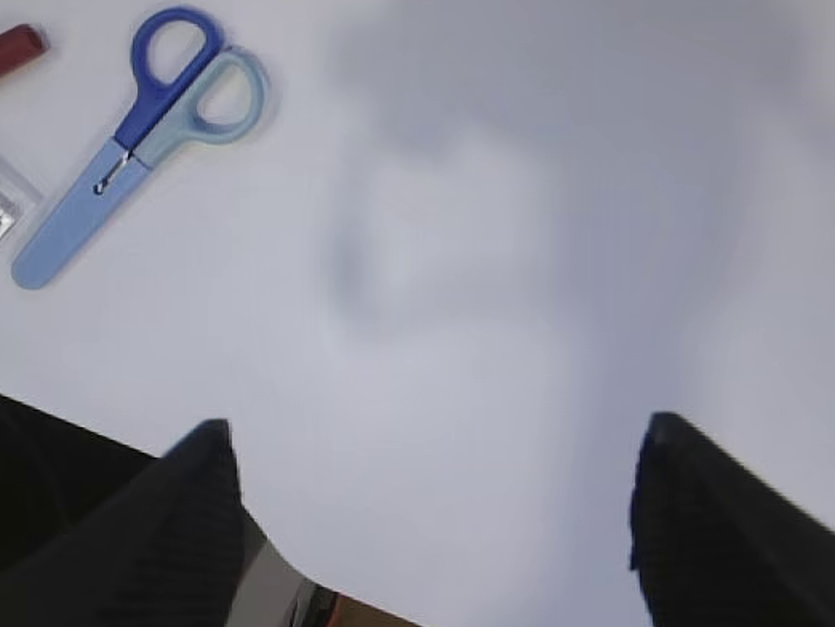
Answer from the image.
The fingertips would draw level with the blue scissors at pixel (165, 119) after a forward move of 0.19 m.
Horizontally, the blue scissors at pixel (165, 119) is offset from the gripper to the left.
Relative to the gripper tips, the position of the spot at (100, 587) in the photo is lower.
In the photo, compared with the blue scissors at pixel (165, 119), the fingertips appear lower.
